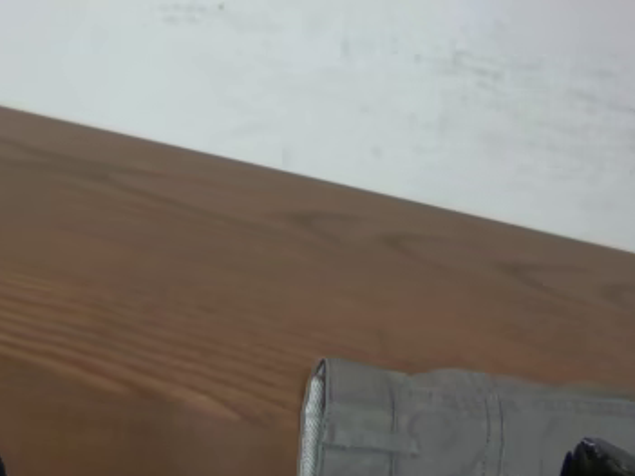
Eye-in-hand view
Q: Give me the depth of the white wall at pixel [429, 47]. Use a full sentence. If something is missing from the image, reply 'missing'.
A: The camera depth at the white wall at pixel [429, 47] is 0.546 meters.
Q: Looking at this photo, would you say point [22, 277] is nearer to the camera than point [476, 268]? Write 1 for yes and 0 for no.
A: 1
Q: How far does the camera sit from point [328, 53]? Tell me briefly.
A: Measured from the camera, point [328, 53] is 0.553 meters away.
